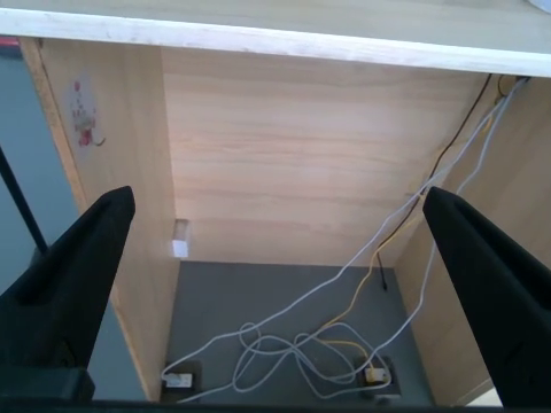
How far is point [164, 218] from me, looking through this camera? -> 261 millimetres
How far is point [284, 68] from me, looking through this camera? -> 229 millimetres
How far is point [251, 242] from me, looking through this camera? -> 346 millimetres
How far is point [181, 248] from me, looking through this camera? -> 314 millimetres
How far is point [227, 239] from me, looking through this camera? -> 341 millimetres
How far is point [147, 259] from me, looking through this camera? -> 211 millimetres
